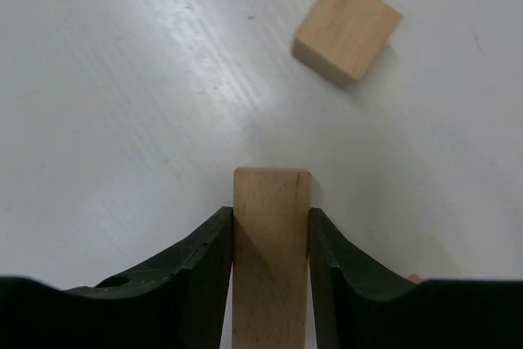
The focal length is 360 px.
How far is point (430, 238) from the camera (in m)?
0.167
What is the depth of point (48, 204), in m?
0.162
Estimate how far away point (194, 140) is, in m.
0.160
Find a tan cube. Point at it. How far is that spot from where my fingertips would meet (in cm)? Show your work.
Where the fingertips would meet: at (271, 216), depth ≈ 14.9 cm
Tan cube: at (339, 39), depth ≈ 12.8 cm
Forward = object depth − fingertip depth = 12.8 − 14.9 = -2.1 cm
Right of the fingertips ≈ 2.5 cm
Down from the fingertips ≈ -6.5 cm
Total distance = √(forward² + right² + down²) = √((-2.1)² + 2.5² + (-6.5)²) = 7.3 cm
